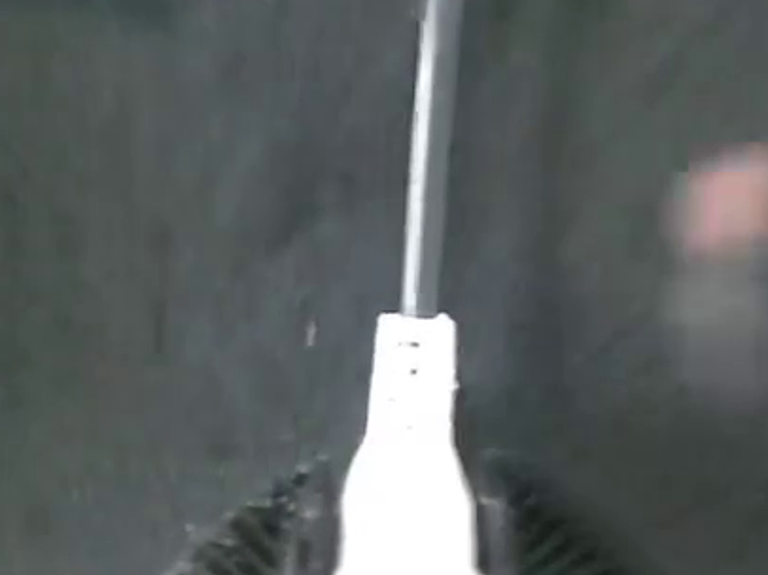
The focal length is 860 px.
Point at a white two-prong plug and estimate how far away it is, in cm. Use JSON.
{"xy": [405, 555], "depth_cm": 11.7}
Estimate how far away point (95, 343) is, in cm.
14.5
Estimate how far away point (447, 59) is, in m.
0.13
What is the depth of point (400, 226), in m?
0.14
